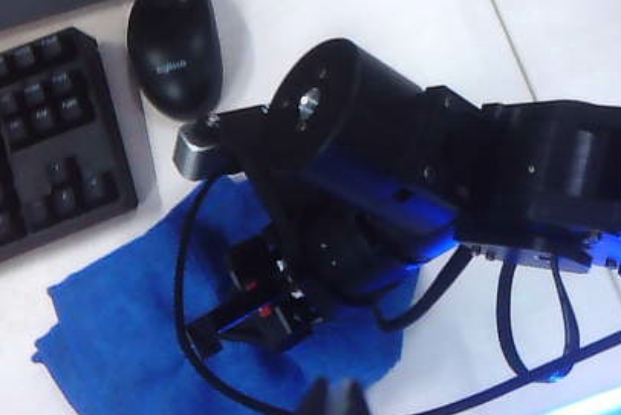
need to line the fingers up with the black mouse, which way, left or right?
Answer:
Confirmed: left.
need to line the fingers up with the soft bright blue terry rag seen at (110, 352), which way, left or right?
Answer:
Confirmed: left.
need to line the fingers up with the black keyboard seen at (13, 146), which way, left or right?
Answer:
Confirmed: left.
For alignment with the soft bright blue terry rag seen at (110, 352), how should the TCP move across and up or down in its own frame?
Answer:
The gripper should go 17.0 cm left and 25.2 cm down.
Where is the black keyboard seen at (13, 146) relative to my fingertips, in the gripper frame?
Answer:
Measured from the fingertips in gripper coordinates, the black keyboard seen at (13, 146) lies 25.2 cm left, 16.4 cm down and 32.5 cm forward.
